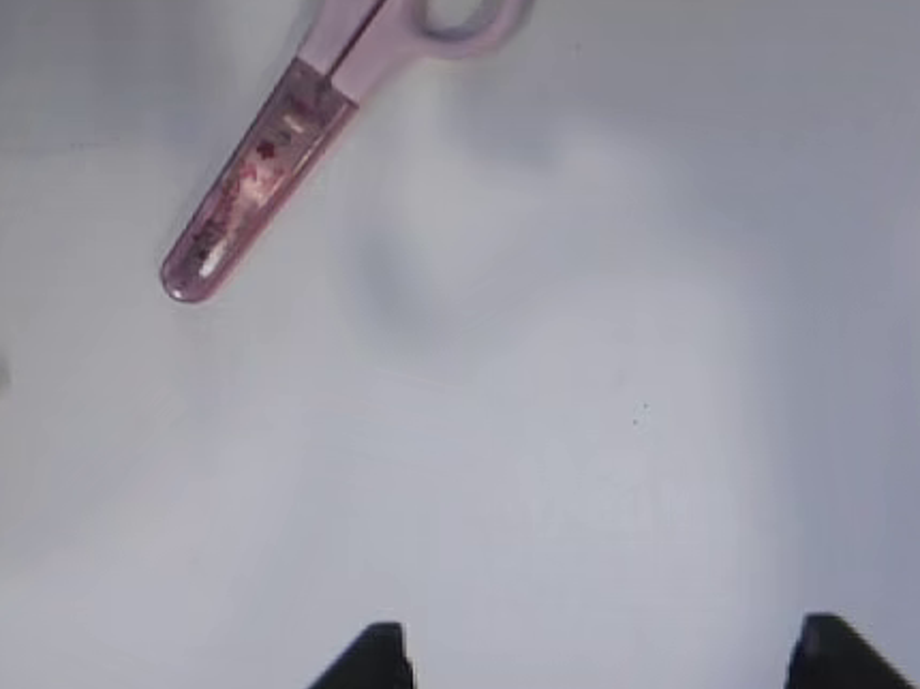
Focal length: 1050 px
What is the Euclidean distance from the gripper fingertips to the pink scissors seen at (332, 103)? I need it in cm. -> 18.2
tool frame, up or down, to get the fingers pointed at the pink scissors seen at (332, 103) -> up
